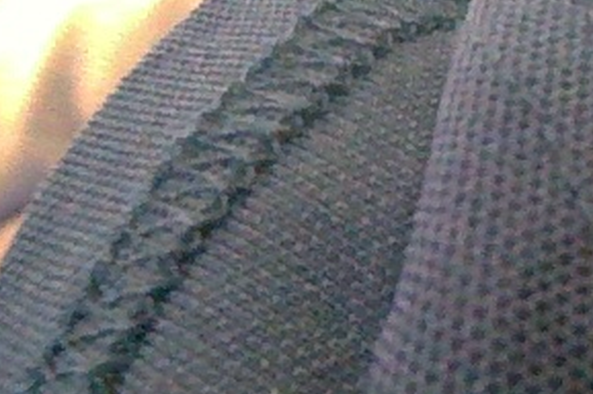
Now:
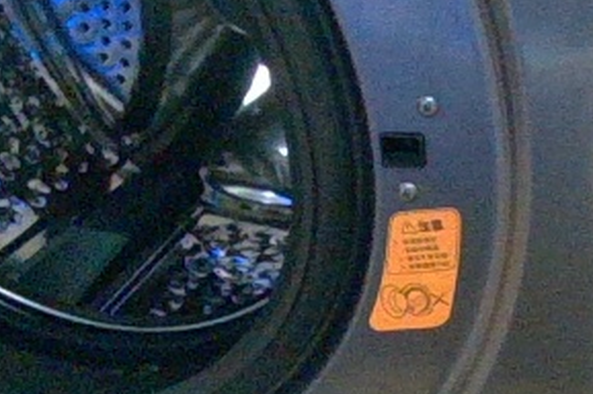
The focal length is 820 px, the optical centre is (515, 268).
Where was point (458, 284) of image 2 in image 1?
out of view
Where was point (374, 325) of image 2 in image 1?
out of view
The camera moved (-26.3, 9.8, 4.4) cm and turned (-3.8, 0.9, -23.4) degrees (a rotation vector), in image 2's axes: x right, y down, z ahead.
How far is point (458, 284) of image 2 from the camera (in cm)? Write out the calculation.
Same point in image 1: out of view, so can't triangulate
Depth ≈ 35.2 cm
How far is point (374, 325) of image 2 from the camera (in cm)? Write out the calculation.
Same point in image 1: out of view, so can't triangulate
Depth ≈ 36.9 cm
